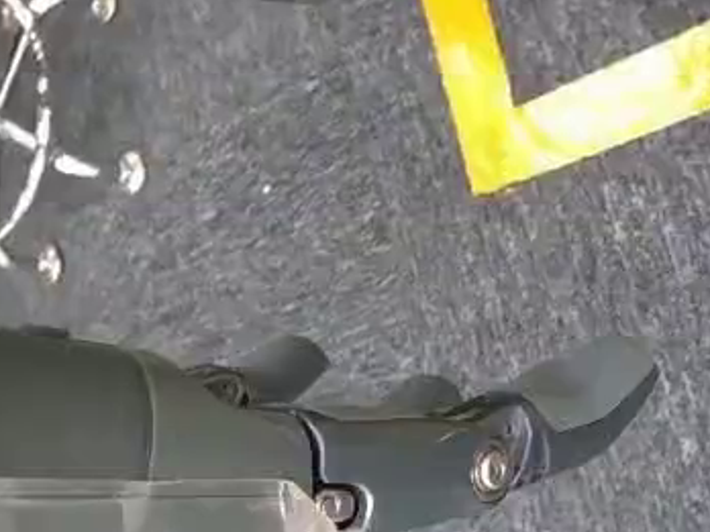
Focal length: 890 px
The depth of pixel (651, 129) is 62.8 cm.
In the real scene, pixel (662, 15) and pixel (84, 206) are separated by 71.8 cm, point to point.
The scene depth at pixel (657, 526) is 63.9 cm.
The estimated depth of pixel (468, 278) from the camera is 73.5 cm.
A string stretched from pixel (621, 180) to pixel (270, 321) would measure 39.0 cm.
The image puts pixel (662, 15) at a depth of 61.8 cm.
